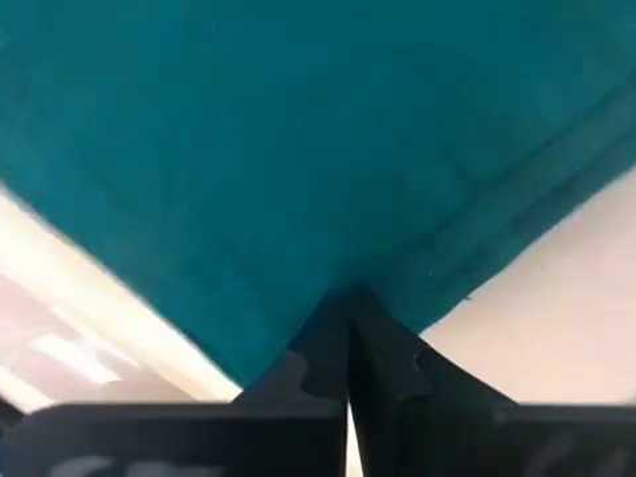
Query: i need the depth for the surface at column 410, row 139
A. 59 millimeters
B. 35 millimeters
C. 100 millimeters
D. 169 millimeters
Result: C.
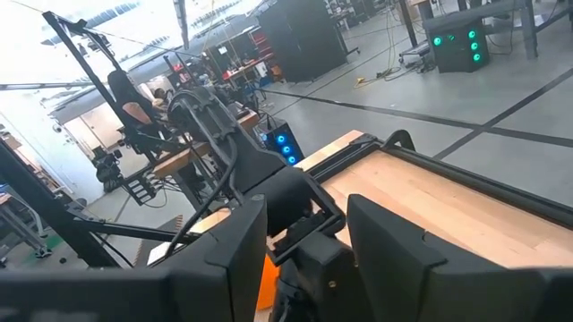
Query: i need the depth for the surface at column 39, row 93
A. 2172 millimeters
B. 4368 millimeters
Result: B.
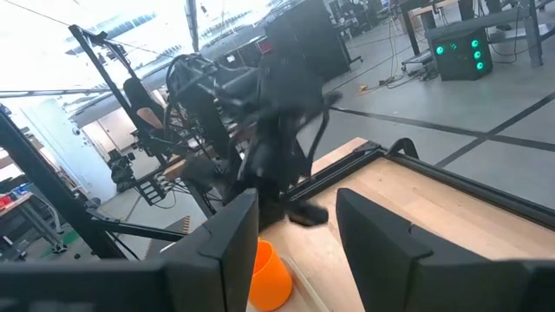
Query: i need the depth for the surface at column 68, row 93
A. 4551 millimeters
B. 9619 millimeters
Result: A.
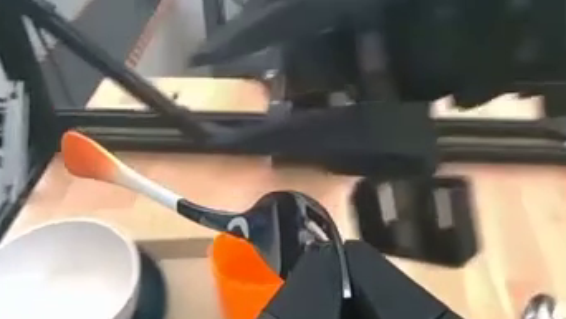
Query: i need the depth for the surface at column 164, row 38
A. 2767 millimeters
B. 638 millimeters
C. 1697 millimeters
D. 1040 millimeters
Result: A.
